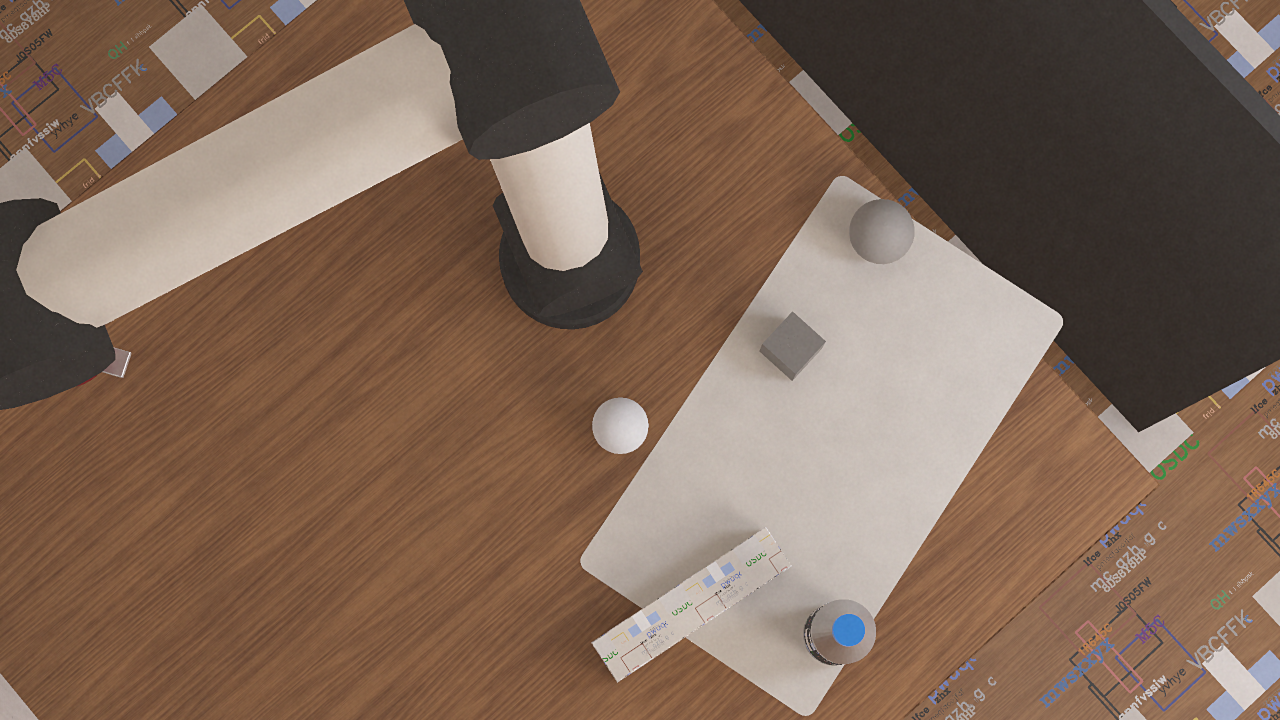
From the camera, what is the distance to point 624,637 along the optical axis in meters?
2.034

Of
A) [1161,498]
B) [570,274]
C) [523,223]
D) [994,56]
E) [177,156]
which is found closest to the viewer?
[177,156]

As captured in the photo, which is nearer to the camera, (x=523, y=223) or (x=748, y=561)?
(x=523, y=223)

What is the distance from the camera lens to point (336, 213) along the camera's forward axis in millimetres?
2142

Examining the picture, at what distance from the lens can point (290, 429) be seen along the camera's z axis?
210.5cm

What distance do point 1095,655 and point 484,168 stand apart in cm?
132.5

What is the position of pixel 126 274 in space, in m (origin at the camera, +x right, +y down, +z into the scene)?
(-0.357, -0.059, 1.433)

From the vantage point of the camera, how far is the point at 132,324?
212.1 centimetres

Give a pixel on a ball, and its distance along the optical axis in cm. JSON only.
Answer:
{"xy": [620, 425], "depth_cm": 205.1}

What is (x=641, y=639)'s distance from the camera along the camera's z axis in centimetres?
203.4

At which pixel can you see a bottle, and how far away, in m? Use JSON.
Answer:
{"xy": [839, 632], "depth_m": 1.927}

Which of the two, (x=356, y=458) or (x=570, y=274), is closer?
(x=570, y=274)

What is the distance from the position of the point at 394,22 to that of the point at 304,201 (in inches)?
31.61

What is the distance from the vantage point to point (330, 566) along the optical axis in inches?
81.99

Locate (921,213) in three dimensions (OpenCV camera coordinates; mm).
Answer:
(421, -219, 3086)

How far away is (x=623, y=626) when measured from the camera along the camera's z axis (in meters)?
2.036

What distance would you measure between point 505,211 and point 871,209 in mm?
374

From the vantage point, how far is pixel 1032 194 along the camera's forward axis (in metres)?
2.674

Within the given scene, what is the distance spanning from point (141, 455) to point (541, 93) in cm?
92.3
